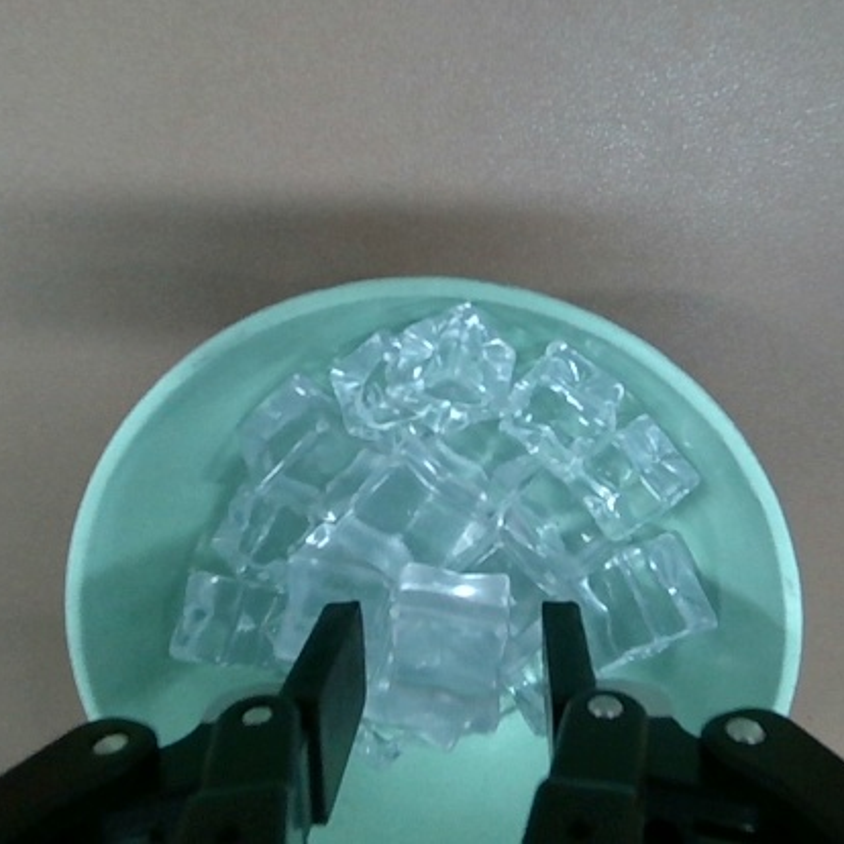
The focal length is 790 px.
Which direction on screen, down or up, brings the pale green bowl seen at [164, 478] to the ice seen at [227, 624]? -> Down
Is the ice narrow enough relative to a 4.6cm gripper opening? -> Yep
